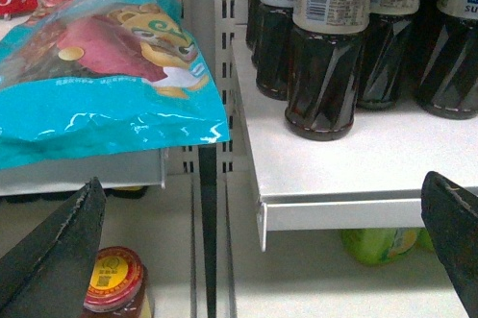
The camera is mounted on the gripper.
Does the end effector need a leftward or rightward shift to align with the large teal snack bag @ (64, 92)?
Left.
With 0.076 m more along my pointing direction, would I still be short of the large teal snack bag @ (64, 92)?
Yes.
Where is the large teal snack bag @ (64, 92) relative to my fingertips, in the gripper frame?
0.109 m to the left / 0.041 m down / 0.138 m forward.
